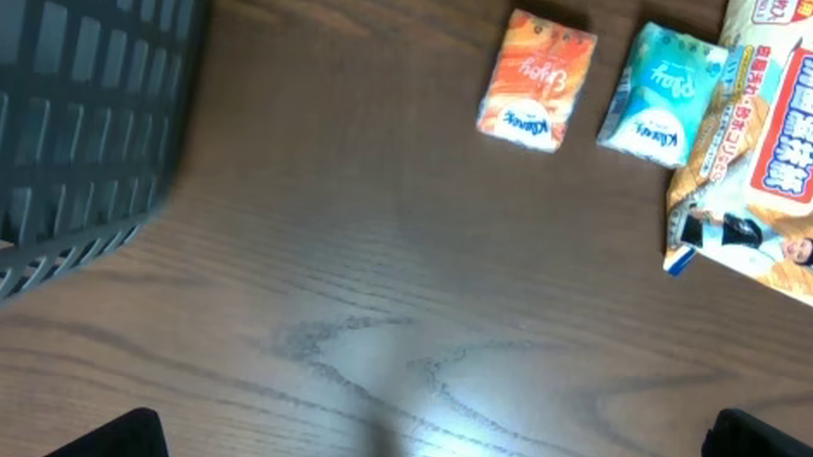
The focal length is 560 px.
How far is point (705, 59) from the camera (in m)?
0.33
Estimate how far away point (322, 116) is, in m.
0.37
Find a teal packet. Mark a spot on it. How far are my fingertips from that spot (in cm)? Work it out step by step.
Where the fingertips would meet: at (425, 444), depth: about 9.5 cm
Teal packet: at (676, 64), depth: about 32.5 cm
Forward = object depth - fingertip depth = 32.5 - 9.5 = 23.0 cm
Right of the fingertips: about 14.4 cm
Down from the fingertips: about -14.0 cm
Distance = sqrt(forward^2 + right^2 + down^2) = sqrt(23.0^2 + 14.4^2 + (-14.0)^2) = 30.5 cm
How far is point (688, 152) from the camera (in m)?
0.34
